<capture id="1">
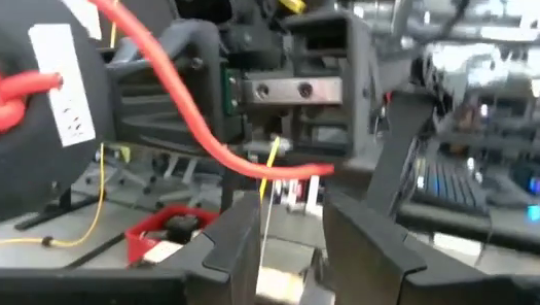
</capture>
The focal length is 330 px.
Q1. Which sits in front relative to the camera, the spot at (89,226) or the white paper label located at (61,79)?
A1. the white paper label located at (61,79)

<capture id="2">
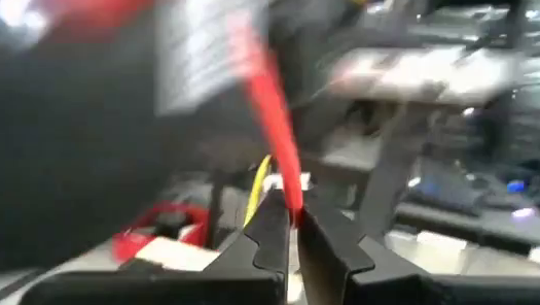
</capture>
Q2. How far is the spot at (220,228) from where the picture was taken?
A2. 2.3 m

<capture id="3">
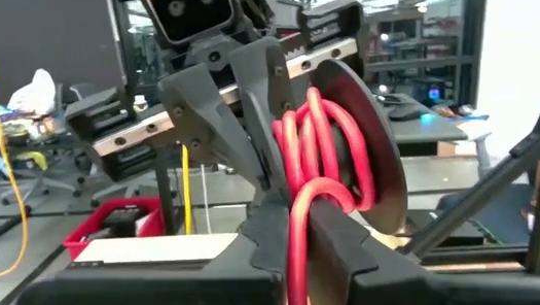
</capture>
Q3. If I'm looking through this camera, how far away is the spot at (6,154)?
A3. 1.6 m

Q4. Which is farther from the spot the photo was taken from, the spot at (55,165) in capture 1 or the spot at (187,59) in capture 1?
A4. the spot at (187,59) in capture 1

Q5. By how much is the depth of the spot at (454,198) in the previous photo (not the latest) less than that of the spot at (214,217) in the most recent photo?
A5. 1.6 m

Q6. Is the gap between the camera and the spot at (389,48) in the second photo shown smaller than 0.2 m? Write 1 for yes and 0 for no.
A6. 1

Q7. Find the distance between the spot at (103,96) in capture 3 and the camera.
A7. 0.2 m

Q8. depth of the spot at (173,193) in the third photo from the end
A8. 2.9 m

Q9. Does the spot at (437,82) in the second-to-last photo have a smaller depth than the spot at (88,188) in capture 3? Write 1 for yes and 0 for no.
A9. 1

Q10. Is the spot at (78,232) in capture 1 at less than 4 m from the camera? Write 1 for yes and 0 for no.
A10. 1

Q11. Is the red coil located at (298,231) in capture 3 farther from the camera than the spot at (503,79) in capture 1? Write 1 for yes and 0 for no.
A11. 0

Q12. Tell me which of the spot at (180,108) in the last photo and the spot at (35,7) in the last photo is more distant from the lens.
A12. the spot at (35,7) in the last photo

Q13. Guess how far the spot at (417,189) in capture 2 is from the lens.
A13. 0.8 m

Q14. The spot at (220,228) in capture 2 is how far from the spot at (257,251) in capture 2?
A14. 2.3 m

